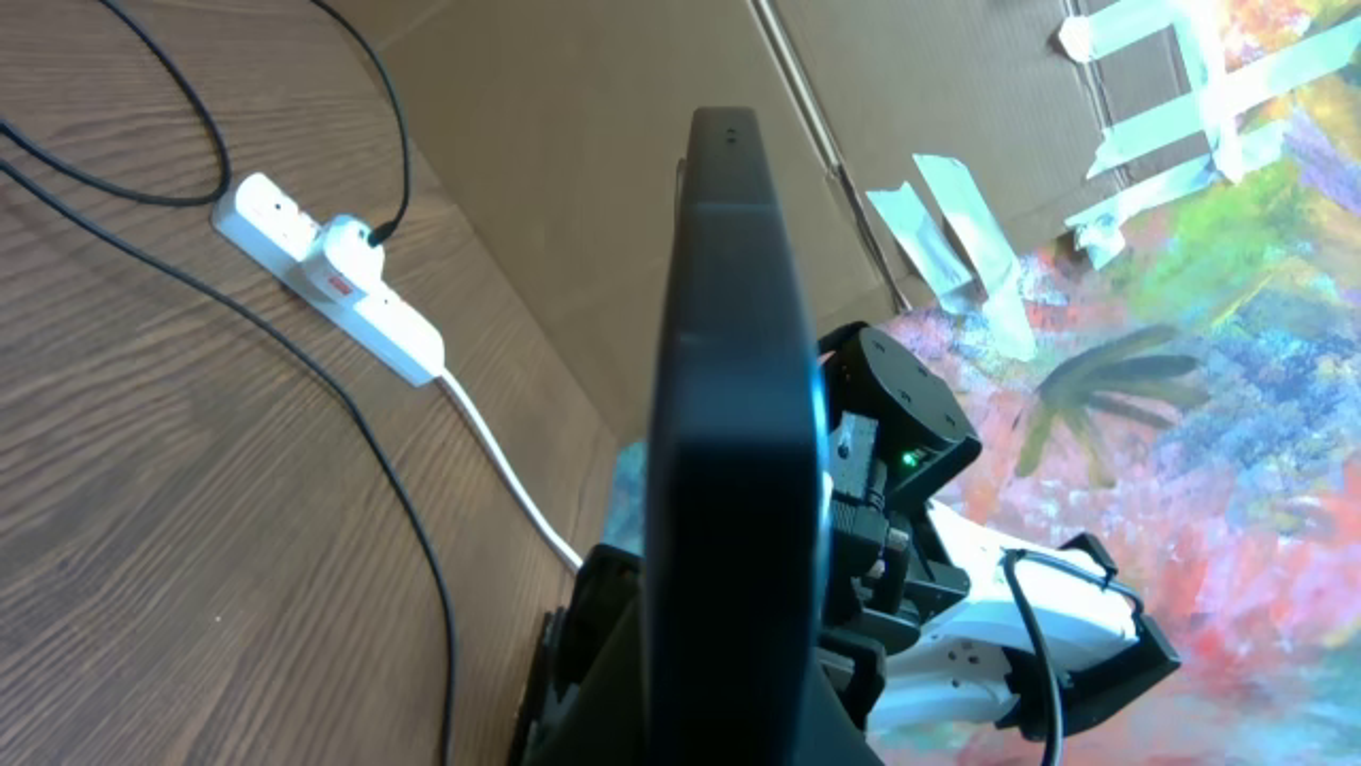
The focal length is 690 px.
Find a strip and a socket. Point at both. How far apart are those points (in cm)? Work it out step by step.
Strip: pixel (1174, 184), depth ≈ 86.8 cm
Socket: pixel (309, 254), depth ≈ 50.0 cm
Gap in the image plane ≈ 91.1 cm
Depth gap = 86.8 - 50.0 = 36.8 cm
Straight-line distance = sqrt(gap in the image plane^2 + depth gap^2) = sqrt(91.1^2 + 36.8^2) = 98.3 cm
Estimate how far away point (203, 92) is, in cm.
52.6
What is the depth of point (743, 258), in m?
0.073
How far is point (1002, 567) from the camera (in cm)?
35.8
